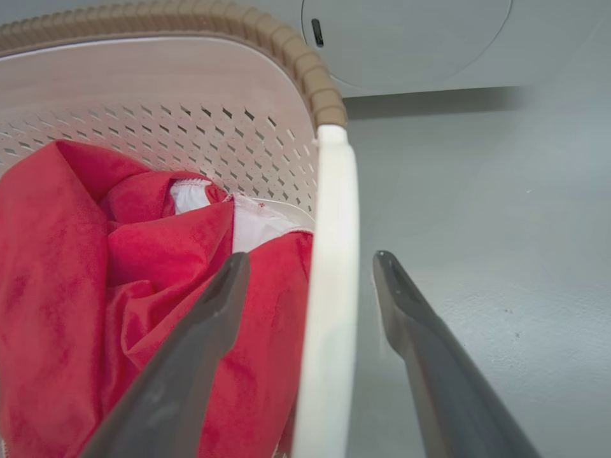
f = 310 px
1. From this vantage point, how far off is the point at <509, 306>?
19.1 cm.
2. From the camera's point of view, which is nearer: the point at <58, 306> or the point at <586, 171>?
The point at <58, 306>.
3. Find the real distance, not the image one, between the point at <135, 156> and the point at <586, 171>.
30.8 cm.
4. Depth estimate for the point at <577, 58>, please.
23.1 cm.
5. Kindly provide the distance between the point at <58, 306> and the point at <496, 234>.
25.7 cm.
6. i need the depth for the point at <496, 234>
20.8 cm.
